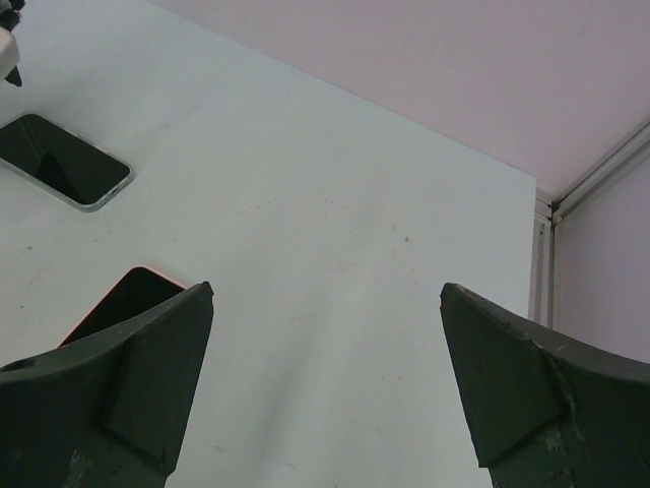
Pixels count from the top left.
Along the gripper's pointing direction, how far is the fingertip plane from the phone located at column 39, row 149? around 28 centimeters
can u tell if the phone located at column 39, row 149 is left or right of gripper left
